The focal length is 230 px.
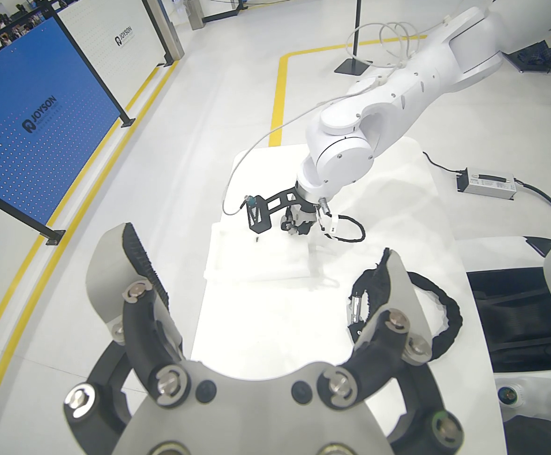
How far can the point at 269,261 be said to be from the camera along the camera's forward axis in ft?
1.873

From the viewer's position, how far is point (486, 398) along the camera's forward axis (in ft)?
1.219

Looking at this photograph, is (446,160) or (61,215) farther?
(61,215)

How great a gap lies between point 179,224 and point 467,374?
1.521 meters

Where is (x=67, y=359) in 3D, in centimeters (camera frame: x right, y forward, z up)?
(-116.4, 108.1, -73.9)

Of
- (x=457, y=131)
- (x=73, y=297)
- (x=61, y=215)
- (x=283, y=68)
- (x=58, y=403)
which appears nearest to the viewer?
(x=58, y=403)

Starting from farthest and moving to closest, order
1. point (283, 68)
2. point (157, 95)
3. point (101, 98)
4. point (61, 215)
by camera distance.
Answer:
point (157, 95) > point (283, 68) > point (101, 98) > point (61, 215)

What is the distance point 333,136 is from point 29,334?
203.9 centimetres

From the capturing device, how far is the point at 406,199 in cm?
61.7

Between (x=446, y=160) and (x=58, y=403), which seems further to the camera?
(x=446, y=160)

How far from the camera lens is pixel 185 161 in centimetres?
187.4

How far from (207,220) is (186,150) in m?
0.863

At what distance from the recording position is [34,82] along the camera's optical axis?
56.74 inches

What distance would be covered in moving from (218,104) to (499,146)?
2342 mm

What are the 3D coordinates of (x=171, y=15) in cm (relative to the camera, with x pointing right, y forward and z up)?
(-189.8, 386.7, 393.3)

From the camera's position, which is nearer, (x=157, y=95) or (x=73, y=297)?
(x=73, y=297)

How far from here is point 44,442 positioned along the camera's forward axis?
855 millimetres

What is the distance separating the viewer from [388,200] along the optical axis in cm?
62.4

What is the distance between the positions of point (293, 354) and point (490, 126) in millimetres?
2084

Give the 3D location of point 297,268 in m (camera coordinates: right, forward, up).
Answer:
(0.052, 0.553, -0.099)

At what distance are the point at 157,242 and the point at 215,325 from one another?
3.796 ft

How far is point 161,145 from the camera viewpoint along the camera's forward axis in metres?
2.084

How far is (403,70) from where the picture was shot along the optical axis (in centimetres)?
30.7
